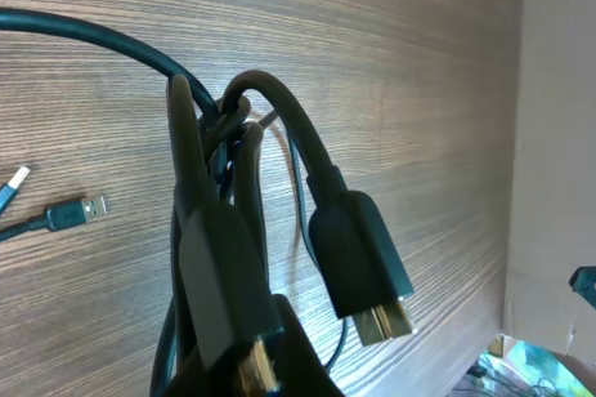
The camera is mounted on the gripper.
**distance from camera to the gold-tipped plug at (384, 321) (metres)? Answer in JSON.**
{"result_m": 0.079}

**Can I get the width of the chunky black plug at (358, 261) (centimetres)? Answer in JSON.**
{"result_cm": 1.6}

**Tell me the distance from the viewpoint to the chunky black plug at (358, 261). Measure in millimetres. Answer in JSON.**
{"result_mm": 82}

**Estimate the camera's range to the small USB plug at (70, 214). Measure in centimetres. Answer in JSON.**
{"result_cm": 23.2}

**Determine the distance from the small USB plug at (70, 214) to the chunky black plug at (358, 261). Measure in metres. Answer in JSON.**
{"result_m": 0.195}

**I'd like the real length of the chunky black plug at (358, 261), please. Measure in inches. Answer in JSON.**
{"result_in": 1.1}

